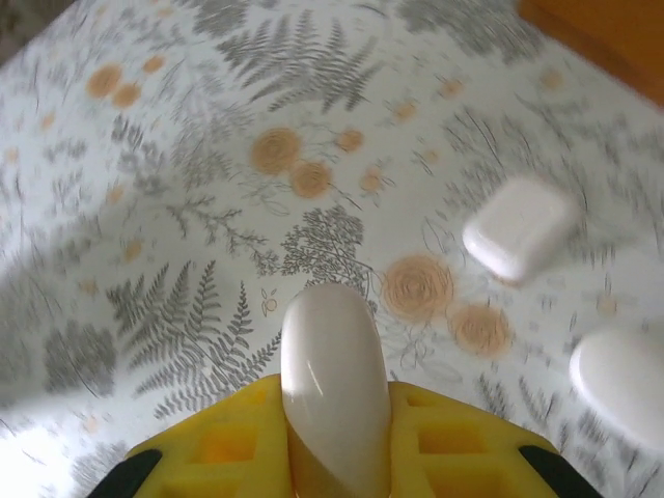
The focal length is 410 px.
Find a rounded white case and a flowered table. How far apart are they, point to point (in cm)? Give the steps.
Rounded white case: at (330, 363), depth ~ 7.4 cm
Flowered table: at (156, 208), depth ~ 31.3 cm
Difference in the image plane ~ 14.7 cm
Depth difference = 31.3 - 7.4 = 23.9 cm
Distance = sqrt(difference in the image plane**2 + depth difference**2) = sqrt(14.7**2 + 23.9**2) = 28.1 cm
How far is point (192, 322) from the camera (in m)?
0.270
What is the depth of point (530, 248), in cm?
20.8
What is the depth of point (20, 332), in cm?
30.6
